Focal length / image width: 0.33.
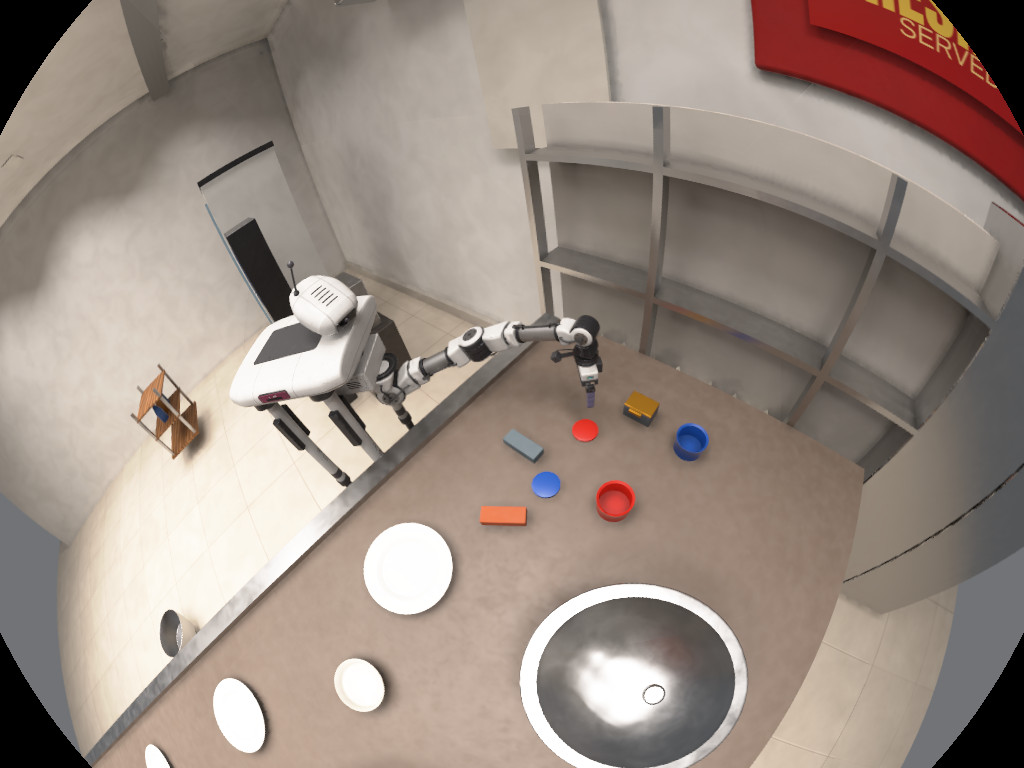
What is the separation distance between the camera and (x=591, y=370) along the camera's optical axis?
2.978ft

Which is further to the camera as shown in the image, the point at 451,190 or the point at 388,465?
the point at 451,190

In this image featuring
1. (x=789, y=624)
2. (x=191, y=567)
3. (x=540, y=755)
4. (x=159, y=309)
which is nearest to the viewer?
(x=540, y=755)

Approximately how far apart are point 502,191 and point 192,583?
3893mm

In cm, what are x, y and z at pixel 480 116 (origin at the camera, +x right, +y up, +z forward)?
(-18.4, 156.4, 157.5)

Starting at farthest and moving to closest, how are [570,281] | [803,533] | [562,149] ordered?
[570,281] > [562,149] > [803,533]

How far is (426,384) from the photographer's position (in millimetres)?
2722

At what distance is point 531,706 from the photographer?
42.9 cm

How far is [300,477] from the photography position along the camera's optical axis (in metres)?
2.258

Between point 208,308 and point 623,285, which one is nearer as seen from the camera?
point 623,285

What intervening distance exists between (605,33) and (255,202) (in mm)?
2593

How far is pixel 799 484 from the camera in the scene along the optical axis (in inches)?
31.37

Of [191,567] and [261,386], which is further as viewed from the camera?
[191,567]

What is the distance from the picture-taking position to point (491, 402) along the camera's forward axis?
123.7 cm

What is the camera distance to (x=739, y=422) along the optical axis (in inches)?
39.34

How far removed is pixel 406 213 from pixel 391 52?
4.919 feet

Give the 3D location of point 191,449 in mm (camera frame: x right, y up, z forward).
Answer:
(-3667, -749, 2655)

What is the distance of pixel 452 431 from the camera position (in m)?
1.174

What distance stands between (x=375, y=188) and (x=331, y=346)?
278.6 centimetres

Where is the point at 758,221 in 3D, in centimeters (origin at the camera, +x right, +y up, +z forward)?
(73.9, 48.7, 76.1)

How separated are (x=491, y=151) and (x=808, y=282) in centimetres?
179.1

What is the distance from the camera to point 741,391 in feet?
3.916

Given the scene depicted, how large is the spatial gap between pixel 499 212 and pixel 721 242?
5.033ft
